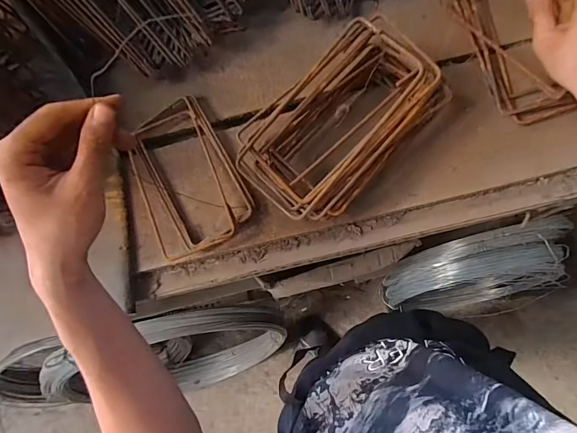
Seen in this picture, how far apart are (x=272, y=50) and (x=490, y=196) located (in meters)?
0.35

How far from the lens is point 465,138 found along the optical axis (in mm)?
441

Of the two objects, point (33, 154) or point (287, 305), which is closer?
point (33, 154)

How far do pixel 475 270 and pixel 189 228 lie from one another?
48.0 centimetres

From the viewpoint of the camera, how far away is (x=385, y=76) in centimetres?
47.0

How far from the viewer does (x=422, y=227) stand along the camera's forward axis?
45.1 cm

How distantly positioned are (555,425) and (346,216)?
29.8 centimetres

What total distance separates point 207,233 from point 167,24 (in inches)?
9.98

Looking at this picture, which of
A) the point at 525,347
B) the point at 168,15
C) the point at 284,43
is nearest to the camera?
the point at 168,15

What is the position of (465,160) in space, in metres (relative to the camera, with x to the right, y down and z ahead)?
(0.215, -0.067, 0.436)

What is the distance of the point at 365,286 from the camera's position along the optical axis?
1417mm

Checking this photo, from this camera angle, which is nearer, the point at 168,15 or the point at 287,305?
the point at 168,15

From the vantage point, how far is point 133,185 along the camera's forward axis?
527 mm

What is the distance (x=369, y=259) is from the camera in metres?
0.60

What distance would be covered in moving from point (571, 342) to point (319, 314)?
91.2 cm

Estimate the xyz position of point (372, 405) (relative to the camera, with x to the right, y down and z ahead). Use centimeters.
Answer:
(7.8, 17.6, 32.5)

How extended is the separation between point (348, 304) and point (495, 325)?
562 mm

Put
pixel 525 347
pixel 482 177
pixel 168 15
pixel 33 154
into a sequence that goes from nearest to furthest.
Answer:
pixel 33 154 < pixel 482 177 < pixel 168 15 < pixel 525 347

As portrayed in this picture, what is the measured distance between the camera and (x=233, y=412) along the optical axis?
144.0 centimetres

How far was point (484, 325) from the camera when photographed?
1.30 m

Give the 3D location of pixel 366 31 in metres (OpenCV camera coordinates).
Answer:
(0.082, -0.187, 0.393)

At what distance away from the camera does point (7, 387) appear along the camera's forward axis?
122.7 cm

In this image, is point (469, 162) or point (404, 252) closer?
point (469, 162)
